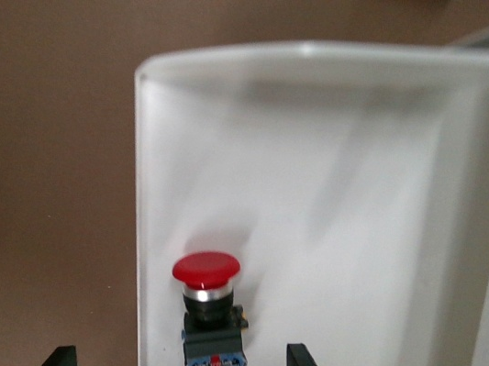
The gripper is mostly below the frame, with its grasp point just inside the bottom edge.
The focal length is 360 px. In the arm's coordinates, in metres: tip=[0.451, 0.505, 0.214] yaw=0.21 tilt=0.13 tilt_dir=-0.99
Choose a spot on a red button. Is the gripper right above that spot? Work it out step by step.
Red button: at (210, 270)
Spot straight below the gripper: (182, 296)
Gap right in the image ≈ 0.016 m
Gap up in the image ≈ 0.019 m
Image right, in the arm's axes = (cos(yaw), sin(yaw)) = (cos(0.21), sin(0.21)) = (0.978, 0.208)
Image up, in the arm's axes = (-sin(yaw), cos(yaw)) = (-0.208, 0.978)
Move = gap right * image right + gap up * image up = 0.016 * (0.978, 0.208) + 0.019 * (-0.208, 0.978) = (0.012, 0.022) m
Goal = tip + move = (0.451, 0.505) + (0.012, 0.022) = (0.463, 0.527) m
Length of the move = sqrt(0.012^2 + 0.022^2) = 0.025 m
Lined up (within 0.02 m)? 0.025 >= 0.02, so no
